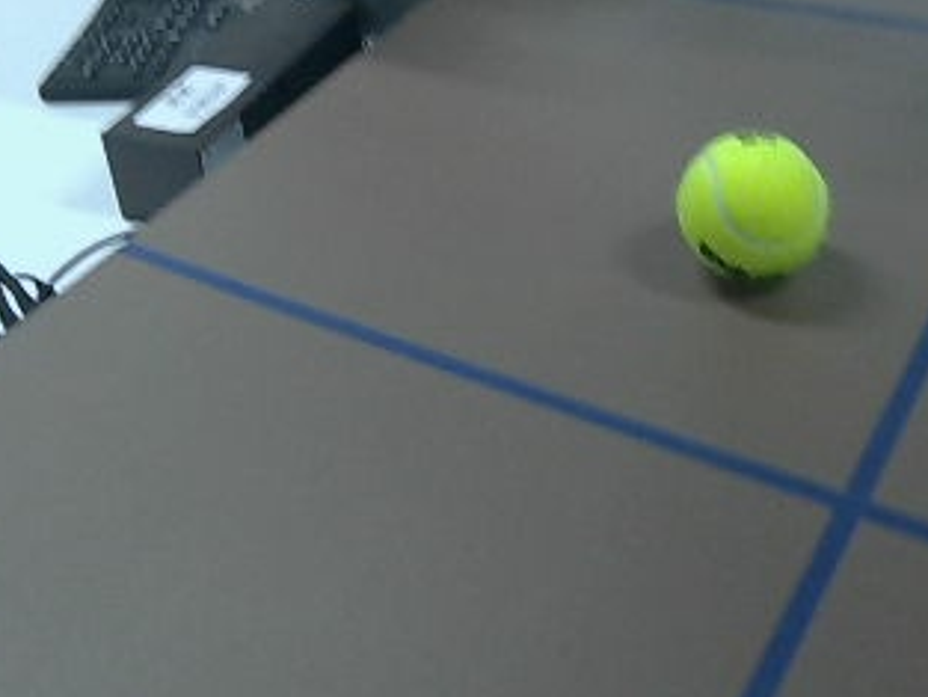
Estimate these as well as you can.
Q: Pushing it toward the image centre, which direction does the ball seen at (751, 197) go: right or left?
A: left
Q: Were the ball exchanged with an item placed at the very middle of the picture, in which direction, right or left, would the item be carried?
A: right
